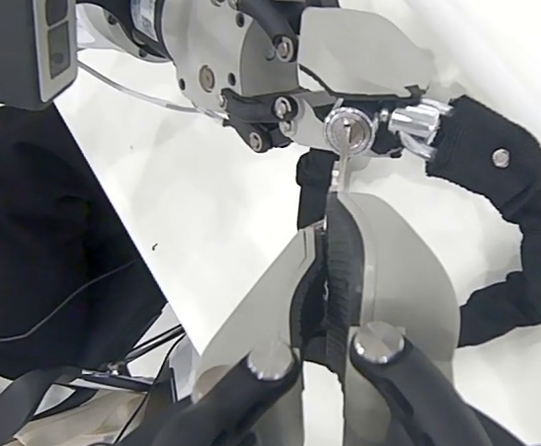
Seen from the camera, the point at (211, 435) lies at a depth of 7 cm.
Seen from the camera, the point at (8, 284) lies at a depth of 63 cm.
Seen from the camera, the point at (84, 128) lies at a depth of 54 cm.
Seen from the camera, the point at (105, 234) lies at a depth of 66 cm.
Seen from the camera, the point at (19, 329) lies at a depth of 67 cm.
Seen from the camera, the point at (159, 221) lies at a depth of 46 cm.
